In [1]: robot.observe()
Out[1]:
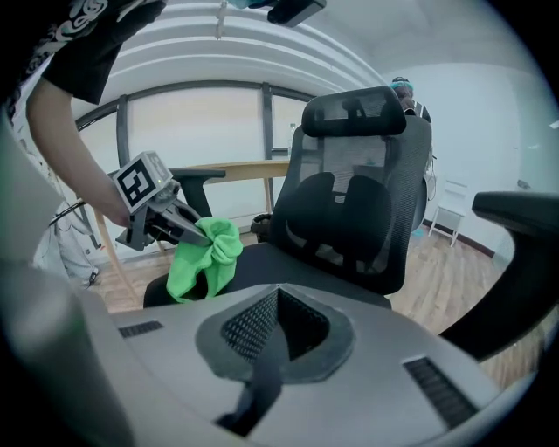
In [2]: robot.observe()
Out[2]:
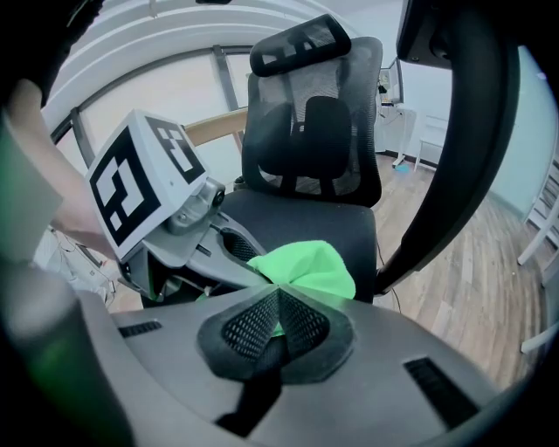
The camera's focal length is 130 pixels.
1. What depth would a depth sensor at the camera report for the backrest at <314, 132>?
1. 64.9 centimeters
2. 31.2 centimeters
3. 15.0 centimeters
2.
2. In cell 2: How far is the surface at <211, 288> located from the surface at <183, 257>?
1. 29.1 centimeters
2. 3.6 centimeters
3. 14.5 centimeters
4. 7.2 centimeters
2.
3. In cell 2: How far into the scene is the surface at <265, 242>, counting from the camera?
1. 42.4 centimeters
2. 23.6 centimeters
2.
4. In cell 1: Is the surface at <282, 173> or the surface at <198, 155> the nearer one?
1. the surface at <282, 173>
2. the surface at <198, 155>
1.
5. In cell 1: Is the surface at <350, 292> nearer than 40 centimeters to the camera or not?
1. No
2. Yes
2.
